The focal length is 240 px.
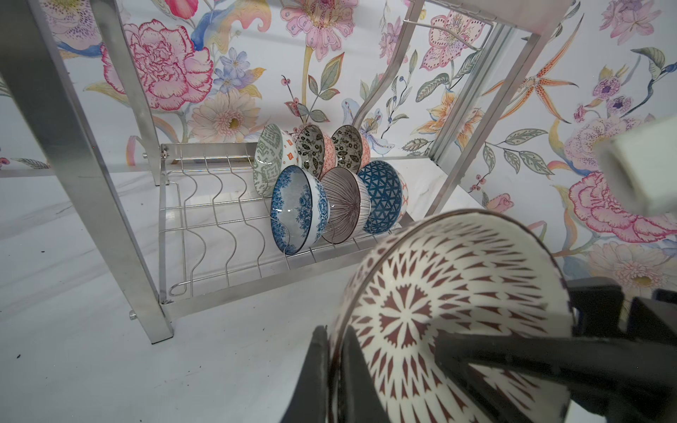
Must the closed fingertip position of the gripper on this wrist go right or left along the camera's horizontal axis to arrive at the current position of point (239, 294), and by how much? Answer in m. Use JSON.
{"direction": "left", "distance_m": 0.108}

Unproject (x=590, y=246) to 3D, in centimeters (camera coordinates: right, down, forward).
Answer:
(56.1, 8.5, 52.0)

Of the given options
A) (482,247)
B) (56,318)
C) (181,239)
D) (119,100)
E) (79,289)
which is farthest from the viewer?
(119,100)

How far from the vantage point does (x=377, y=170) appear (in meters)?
0.401

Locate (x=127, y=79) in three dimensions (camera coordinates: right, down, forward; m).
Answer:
(-0.256, -0.145, 0.291)

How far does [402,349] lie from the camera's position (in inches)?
4.75

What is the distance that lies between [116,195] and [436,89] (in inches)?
29.24

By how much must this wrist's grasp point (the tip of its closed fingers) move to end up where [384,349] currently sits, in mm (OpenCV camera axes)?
(25, 15, 22)

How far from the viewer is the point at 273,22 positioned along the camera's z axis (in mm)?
433

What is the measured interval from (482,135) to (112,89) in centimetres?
57.5

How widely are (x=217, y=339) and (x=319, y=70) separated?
500 mm

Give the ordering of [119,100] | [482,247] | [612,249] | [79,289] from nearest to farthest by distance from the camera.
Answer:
1. [482,247]
2. [79,289]
3. [119,100]
4. [612,249]

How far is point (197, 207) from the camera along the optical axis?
1.337ft

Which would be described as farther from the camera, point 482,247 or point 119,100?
point 119,100

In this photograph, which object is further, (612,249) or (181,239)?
(612,249)

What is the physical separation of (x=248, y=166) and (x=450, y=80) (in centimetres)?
59.4

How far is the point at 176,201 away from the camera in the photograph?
0.407 m

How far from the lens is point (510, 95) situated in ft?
0.899

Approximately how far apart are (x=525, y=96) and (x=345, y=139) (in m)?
0.487

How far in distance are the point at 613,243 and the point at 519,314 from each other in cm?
60.8

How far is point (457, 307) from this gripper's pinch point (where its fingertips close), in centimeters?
7.5

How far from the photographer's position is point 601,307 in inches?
4.92

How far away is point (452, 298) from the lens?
12.7 cm

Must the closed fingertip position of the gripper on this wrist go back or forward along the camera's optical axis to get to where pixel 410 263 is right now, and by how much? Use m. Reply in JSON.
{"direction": "forward", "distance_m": 0.023}

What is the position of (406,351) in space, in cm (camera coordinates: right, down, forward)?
(3.6, 7.0, 12.1)

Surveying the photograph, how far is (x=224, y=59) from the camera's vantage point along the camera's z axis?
0.437 m

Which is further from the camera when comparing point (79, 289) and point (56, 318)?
point (79, 289)
